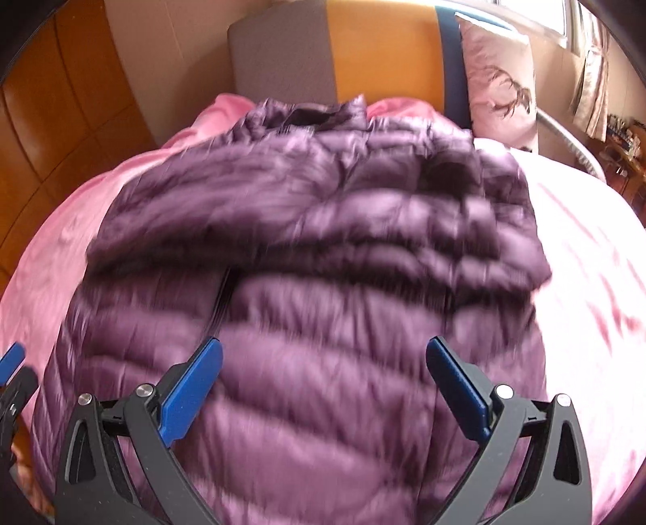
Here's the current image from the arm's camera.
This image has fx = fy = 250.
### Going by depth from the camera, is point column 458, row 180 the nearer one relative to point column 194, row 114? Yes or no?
Yes

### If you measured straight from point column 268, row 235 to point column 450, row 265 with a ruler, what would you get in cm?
About 11 centimeters

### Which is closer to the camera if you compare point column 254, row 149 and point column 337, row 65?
Point column 254, row 149

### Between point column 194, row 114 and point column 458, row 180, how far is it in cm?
About 141 centimeters

